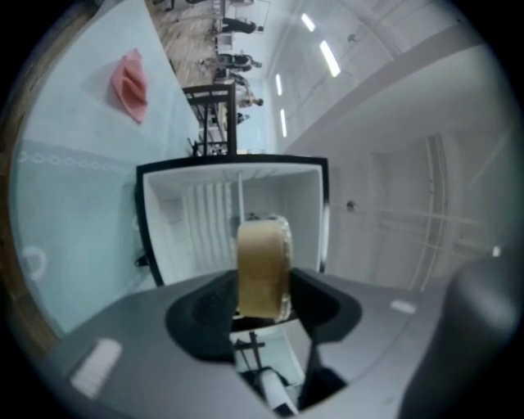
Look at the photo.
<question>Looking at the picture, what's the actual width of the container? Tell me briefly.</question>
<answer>The width across the container works out to 44 mm.</answer>
